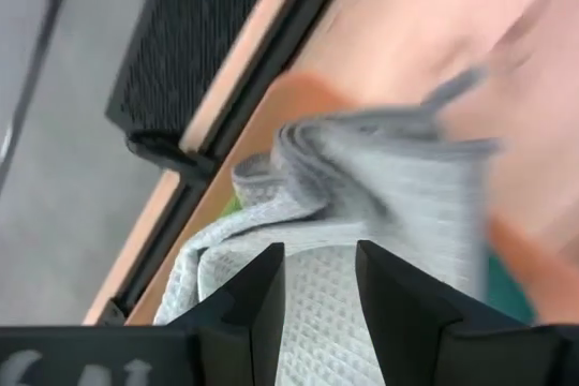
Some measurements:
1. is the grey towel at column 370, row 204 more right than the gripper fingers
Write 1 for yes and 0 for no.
1
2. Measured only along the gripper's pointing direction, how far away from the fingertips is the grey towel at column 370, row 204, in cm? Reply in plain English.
The forward offset of the grey towel at column 370, row 204 from the gripper's fingertips along the tool axis is 5 centimetres.
